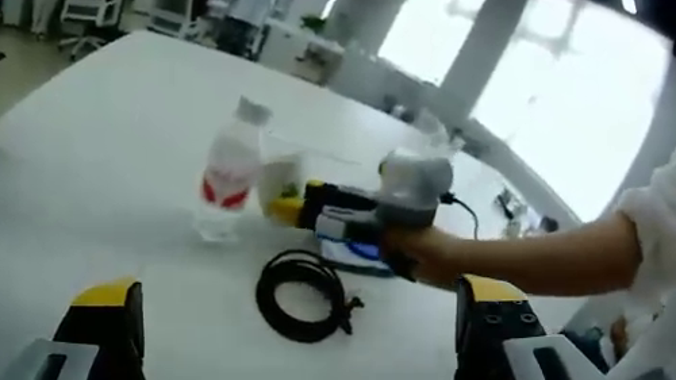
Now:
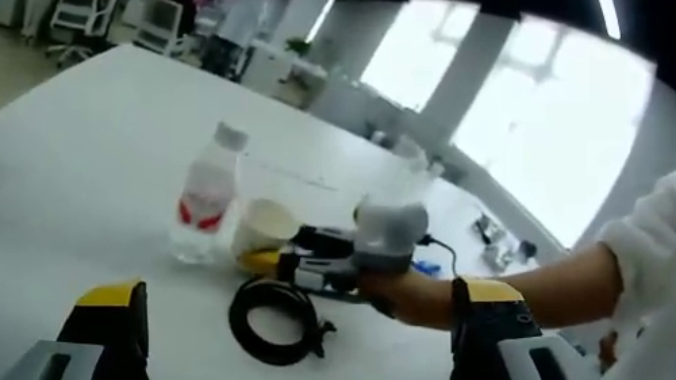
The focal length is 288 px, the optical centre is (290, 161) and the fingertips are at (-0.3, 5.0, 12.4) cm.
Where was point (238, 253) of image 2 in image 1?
[263, 229]
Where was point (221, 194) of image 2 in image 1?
[244, 170]
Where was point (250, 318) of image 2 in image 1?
[277, 295]
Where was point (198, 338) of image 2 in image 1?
[223, 317]
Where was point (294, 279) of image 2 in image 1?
[320, 251]
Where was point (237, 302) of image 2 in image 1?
[264, 278]
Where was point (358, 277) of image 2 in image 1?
[382, 231]
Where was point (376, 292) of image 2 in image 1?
[399, 250]
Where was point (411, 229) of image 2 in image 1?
[436, 183]
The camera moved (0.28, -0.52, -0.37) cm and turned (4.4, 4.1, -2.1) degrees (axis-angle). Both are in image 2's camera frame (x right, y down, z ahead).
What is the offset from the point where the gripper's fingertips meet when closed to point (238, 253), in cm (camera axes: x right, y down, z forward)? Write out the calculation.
Match in image 1: (263, 229)
Lens distortion: small
Without the rotation = (263, 229) rotated by (-4.4, -4.1, 2.1) degrees = (238, 252)
Disparity in y = 252 - 253 = -1 px, too small to triangulate
Depth by eye ≈ 33.4 cm
Right of the camera ≈ -6.4 cm
Down from the camera ≈ 11.2 cm
From the fingertips = (right, down, depth) - fingertips = (-6.4, 11.2, 33.4) - (-0.3, 5.0, 12.4) = (-6.1, 6.2, 21.0) cm
Is that point where the fingertips would close? no
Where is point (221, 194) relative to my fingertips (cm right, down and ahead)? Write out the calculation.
Match in image 1: (244, 170)
Lens distortion: small
Without the rotation = (244, 170) rotated by (-4.4, -4.1, 2.1) degrees = (222, 190)
Disparity in y = 190 - 194 = -4 px, too small to triangulate
Depth by eye ≈ 27.3 cm
Right of the camera ≈ -6.8 cm
Down from the camera ≈ 3.1 cm
From the fingertips = (right, down, depth) - fingertips = (-6.8, 3.1, 27.3) - (-0.3, 5.0, 12.4) = (-6.5, -1.9, 14.9) cm
Is that point where the fingertips would close? no
